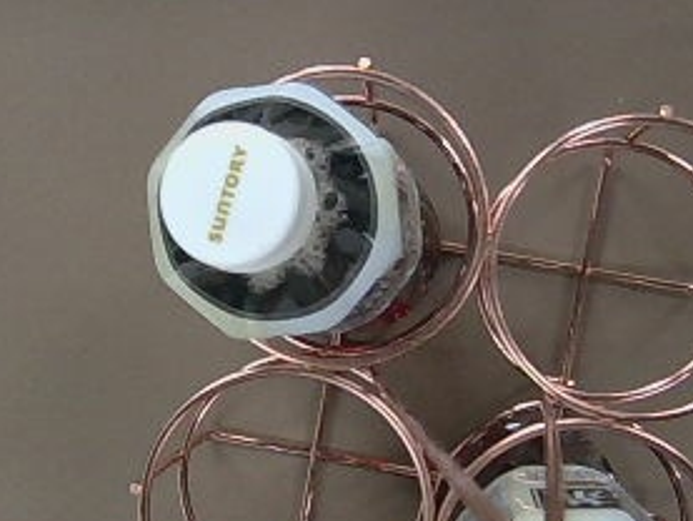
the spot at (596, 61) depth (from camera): 45 centimeters
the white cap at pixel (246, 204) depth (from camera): 26 centimeters
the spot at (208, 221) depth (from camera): 27 centimeters
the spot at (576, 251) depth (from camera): 45 centimeters
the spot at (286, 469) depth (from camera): 45 centimeters
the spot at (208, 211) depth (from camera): 27 centimeters
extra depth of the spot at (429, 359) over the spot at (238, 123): 19 centimeters
